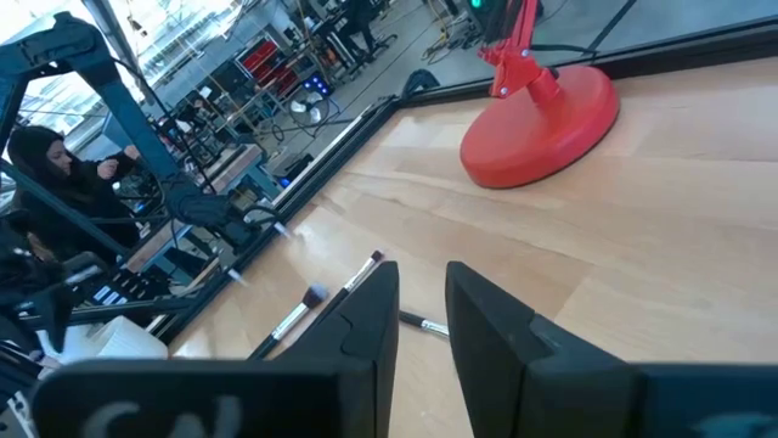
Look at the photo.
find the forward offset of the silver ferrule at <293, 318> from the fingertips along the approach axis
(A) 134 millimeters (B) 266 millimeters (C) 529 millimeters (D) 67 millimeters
B
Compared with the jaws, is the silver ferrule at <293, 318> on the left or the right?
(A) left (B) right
A
